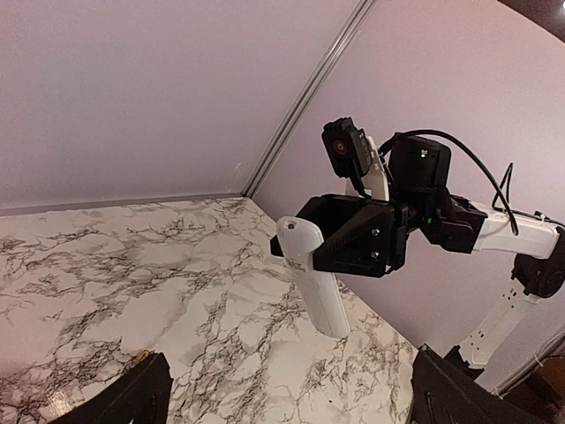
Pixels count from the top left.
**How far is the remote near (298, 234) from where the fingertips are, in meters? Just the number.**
0.145

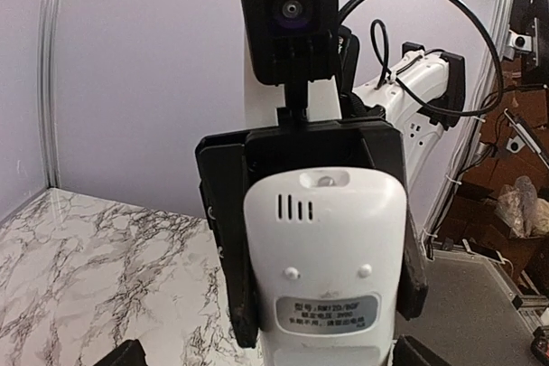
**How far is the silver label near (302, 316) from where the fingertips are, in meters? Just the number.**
0.030

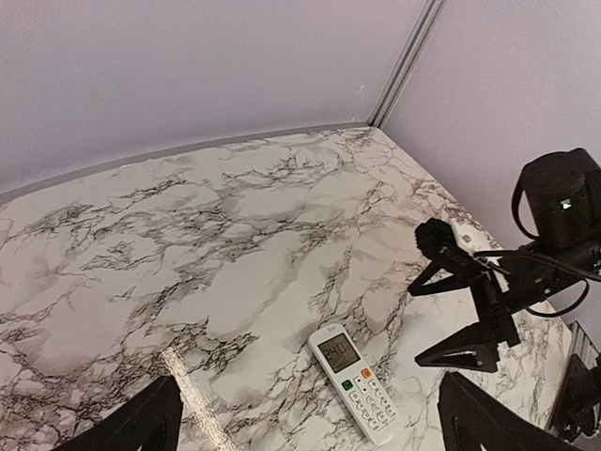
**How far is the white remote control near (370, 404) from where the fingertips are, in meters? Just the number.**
0.245

